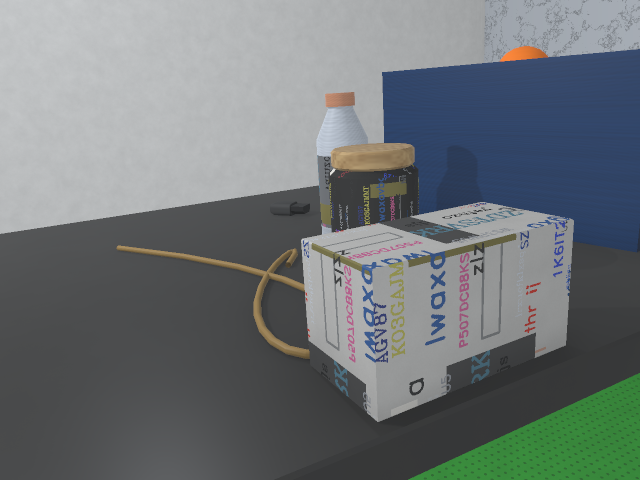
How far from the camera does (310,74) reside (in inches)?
125.26

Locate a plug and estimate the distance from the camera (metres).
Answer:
(289, 208), 0.693 metres

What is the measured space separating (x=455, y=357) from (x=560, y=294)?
0.262 feet

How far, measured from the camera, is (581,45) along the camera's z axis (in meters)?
3.138

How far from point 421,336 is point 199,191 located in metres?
2.854

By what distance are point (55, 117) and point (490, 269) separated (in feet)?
9.017

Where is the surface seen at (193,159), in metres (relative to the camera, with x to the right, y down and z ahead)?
(-0.688, -0.438, 2.952)

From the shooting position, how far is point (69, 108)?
2.612 metres

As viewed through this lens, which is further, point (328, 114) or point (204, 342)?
point (328, 114)

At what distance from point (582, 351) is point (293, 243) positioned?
12.66 inches

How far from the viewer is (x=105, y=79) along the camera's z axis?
8.734 ft

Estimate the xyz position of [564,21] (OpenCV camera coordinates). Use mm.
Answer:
(1444, -1291, 3204)

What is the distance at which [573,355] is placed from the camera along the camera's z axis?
309 mm

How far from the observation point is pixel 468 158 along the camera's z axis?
0.587 meters

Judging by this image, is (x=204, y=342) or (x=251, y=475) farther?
(x=204, y=342)

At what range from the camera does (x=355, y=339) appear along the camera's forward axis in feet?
0.859

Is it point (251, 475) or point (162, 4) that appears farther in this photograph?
point (162, 4)

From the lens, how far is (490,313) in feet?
0.922
